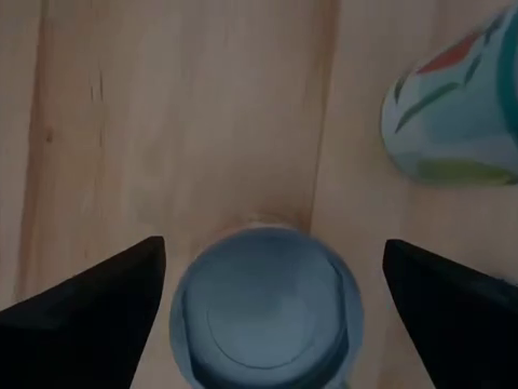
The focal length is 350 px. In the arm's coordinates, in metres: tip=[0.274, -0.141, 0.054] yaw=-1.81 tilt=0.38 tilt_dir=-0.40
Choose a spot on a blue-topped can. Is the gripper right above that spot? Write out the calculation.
Blue-topped can: at (267, 308)
Spot straight below the gripper: (282, 259)
Error right in the image ≈ -0.004 m
Error up in the image ≈ -0.015 m
Image right, in the arm's axes = (cos(yaw), sin(yaw)) = (cos(-1.81), sin(-1.81)) = (-0.237, -0.972)
Image up, in the arm's axes = (-sin(yaw), cos(yaw)) = (0.972, -0.237)
Move = error right × image right + error up × image up = -0.004 × (-0.237, -0.972) + (-0.015) × (0.972, -0.237) = (-0.014, 0.007) m
New position = tip + move = (0.274, -0.141) + (-0.014, 0.007) = (0.260, -0.134) m
Distance to move = √((-0.014)² + 0.007²) = 0.016 m
Lined up (within 0.02 m)? 0.016 < 0.02, so yes
